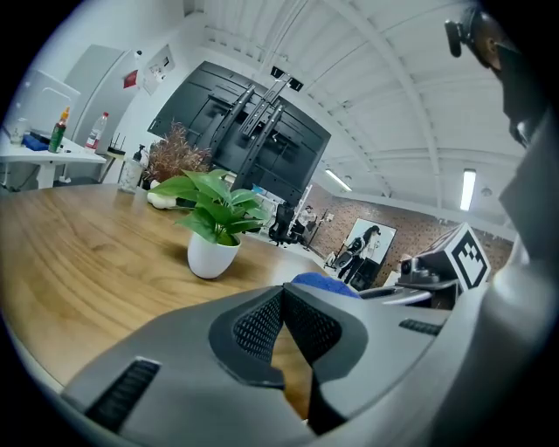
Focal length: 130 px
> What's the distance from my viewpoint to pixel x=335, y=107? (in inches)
67 inches
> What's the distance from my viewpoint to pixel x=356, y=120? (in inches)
68 inches
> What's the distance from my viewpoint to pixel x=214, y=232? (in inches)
8 inches
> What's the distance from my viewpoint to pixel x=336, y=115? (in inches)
73 inches
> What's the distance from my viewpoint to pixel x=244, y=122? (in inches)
25 inches
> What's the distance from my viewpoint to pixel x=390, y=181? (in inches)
104 inches
